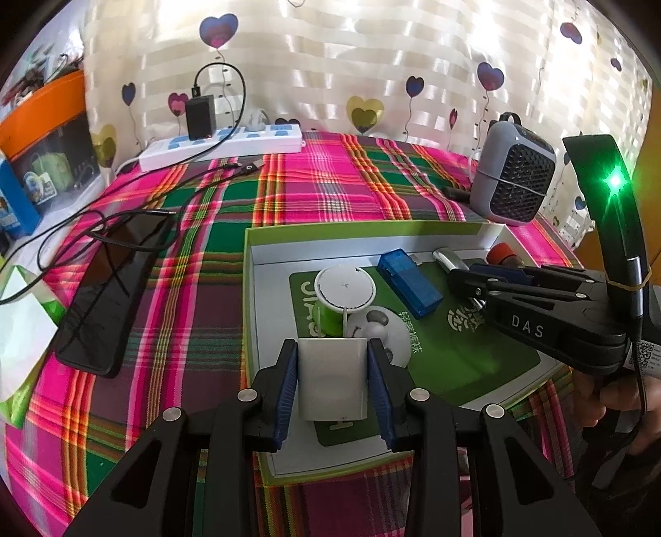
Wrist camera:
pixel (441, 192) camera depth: 30.6 cm
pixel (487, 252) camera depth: 22.6 cm
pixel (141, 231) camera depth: 18.3 cm
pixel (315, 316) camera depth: 15.5 cm
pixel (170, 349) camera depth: 13.3 cm
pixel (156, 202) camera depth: 23.0 cm
